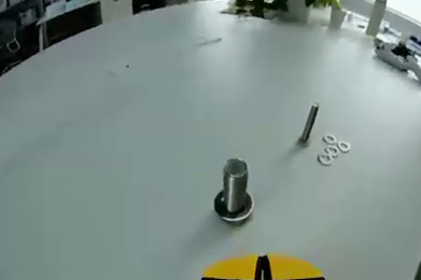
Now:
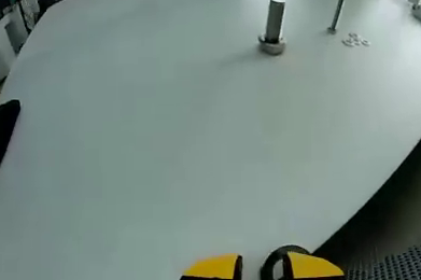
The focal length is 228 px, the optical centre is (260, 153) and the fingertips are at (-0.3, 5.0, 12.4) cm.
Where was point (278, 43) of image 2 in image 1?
[243, 209]
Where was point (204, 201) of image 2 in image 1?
out of view
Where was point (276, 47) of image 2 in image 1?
[241, 216]
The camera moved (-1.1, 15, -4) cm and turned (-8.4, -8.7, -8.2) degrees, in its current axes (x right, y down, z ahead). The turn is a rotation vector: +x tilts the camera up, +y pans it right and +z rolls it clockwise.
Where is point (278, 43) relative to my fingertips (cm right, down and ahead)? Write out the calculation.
Match in image 1: (243, 209)
Lens distortion: too large to triangulate
Estimated depth ~ 24.7 cm
Right of the camera ~ 2.2 cm
Down from the camera ~ -13.0 cm
From the fingertips = (right, down, depth) - fingertips = (2.2, -13.0, 24.7) - (-0.3, 5.0, 12.4) = (2.5, -18.0, 12.3) cm
Between the fingers? no
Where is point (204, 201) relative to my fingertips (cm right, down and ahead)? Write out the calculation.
Match in image 1: out of view, so can't triangulate
Estimated depth ~ 14.8 cm
Right of the camera ~ -3.8 cm
Down from the camera ~ 3.2 cm
From the fingertips = (right, down, depth) - fingertips = (-3.8, 3.2, 14.8) - (-0.3, 5.0, 12.4) = (-3.5, -1.8, 2.4) cm
Between the fingers? no
